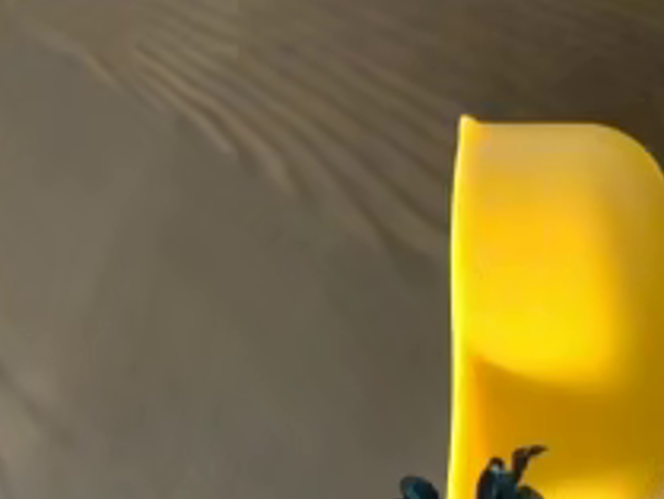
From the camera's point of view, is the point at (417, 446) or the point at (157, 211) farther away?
point at (157, 211)
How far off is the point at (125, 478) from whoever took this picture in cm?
53.6
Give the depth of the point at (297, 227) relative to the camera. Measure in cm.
48.4
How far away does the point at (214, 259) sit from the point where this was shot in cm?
52.7
